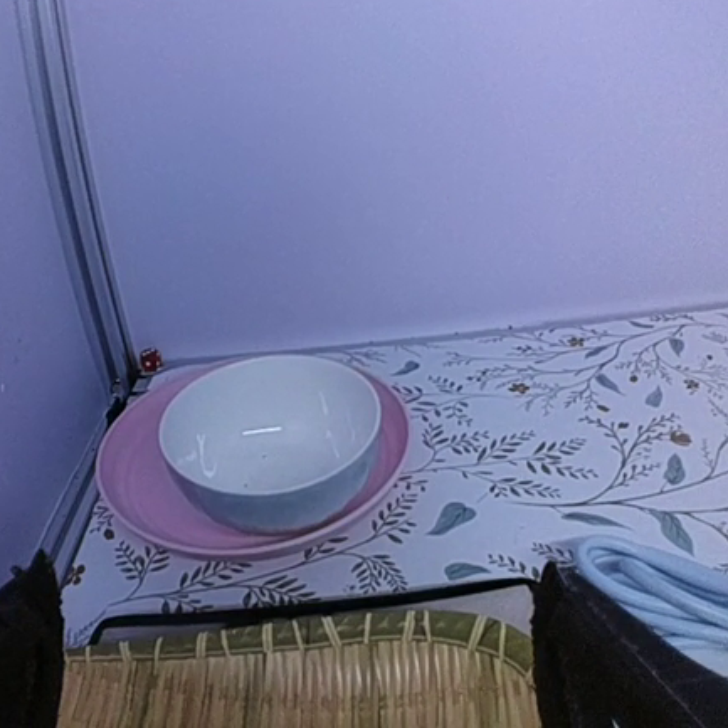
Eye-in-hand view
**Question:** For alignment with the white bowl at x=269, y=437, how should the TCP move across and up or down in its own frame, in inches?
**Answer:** 0.6 in left / 4.6 in down

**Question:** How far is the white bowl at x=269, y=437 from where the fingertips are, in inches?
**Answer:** around 9.2 in

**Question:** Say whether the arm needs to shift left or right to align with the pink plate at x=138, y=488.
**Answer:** left

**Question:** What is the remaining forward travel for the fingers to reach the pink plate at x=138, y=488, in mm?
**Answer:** around 184 mm

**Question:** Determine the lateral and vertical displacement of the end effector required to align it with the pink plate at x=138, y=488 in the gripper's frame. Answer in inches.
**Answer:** 3.7 in left / 5.6 in down

